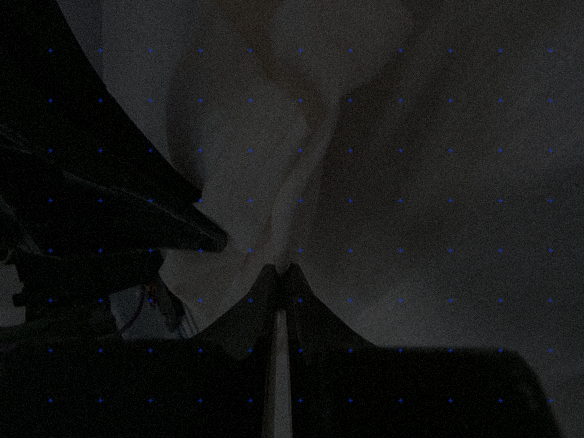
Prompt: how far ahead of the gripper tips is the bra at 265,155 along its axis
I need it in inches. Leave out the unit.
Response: 0.9

